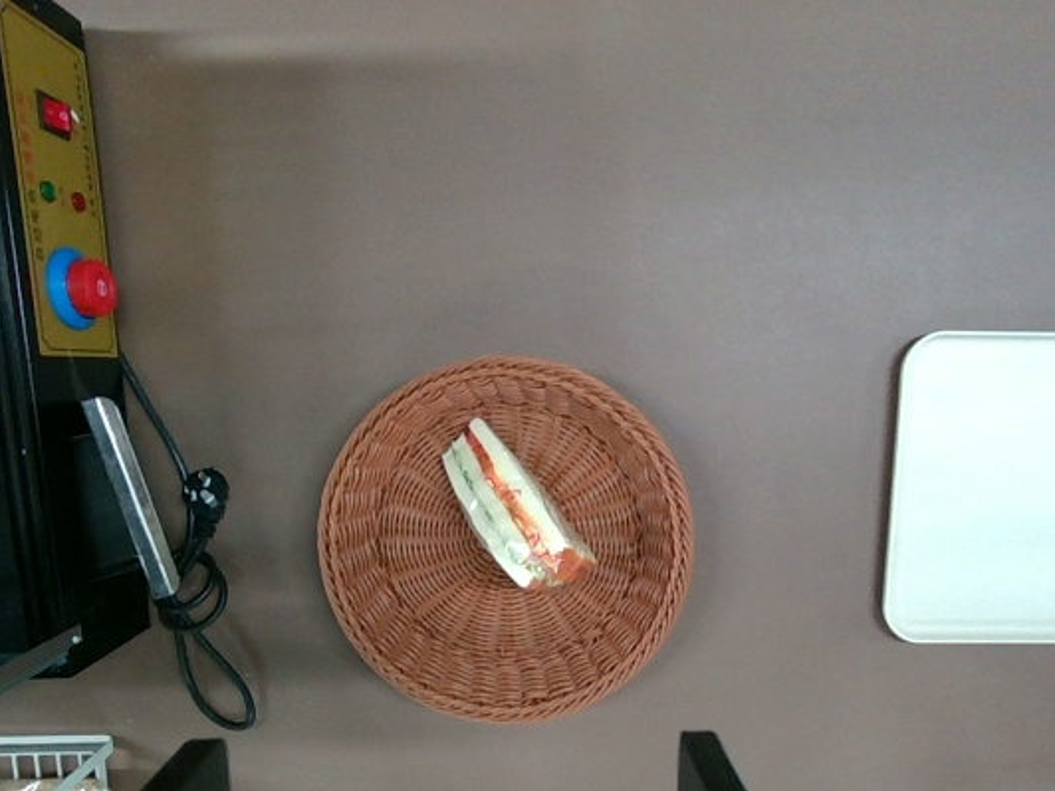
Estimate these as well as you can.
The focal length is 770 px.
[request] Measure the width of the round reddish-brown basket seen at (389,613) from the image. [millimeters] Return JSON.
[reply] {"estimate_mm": 293}
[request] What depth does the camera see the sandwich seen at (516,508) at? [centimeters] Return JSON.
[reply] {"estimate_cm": 54.8}
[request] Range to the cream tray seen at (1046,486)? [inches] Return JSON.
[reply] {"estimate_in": 25.4}
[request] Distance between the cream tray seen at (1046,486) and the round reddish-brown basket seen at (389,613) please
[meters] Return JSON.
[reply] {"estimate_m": 0.564}
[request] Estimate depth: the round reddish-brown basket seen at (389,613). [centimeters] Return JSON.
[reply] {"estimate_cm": 64.2}
